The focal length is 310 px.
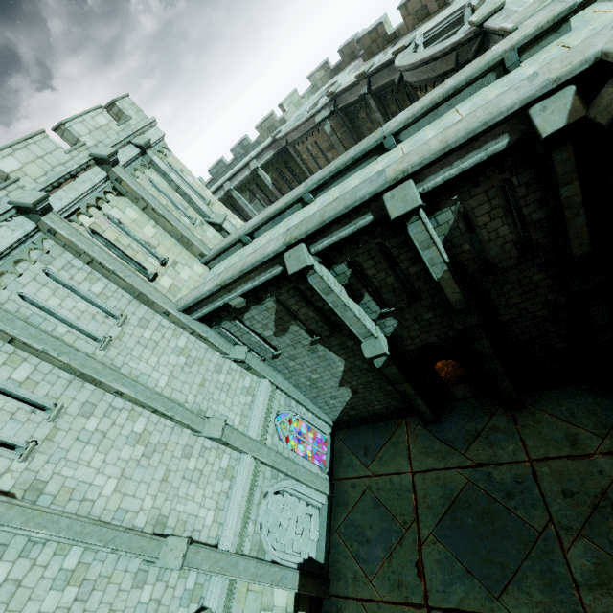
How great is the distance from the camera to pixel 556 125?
5.69 metres

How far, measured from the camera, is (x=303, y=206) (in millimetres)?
11469

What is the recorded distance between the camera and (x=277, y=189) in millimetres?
29547

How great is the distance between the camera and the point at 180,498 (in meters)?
9.29

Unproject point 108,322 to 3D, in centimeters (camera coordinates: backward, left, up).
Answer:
(-978, 631, -50)

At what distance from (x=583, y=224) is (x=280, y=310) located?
8.79m

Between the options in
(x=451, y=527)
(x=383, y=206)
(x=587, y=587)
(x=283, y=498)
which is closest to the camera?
(x=383, y=206)

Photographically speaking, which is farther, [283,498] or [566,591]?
[283,498]

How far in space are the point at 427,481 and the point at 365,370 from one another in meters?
4.91

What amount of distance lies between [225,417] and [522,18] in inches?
595

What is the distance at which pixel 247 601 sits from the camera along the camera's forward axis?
376 inches

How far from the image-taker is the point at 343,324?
11.4m

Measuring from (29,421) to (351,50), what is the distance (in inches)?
1262

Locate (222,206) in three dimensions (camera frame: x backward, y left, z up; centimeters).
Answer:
(-1688, 461, 551)

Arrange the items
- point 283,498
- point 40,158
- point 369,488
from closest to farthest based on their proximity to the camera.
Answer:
point 40,158, point 283,498, point 369,488

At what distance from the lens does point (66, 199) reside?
9883mm

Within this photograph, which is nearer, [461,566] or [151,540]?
[151,540]

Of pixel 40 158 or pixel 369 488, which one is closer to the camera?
pixel 40 158

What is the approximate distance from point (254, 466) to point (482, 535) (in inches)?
317

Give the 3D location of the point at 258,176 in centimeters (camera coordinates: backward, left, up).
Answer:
(-2923, 461, 1238)

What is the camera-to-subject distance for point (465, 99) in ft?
28.3

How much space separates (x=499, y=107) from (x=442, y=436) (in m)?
11.8

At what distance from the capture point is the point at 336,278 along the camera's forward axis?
986 cm
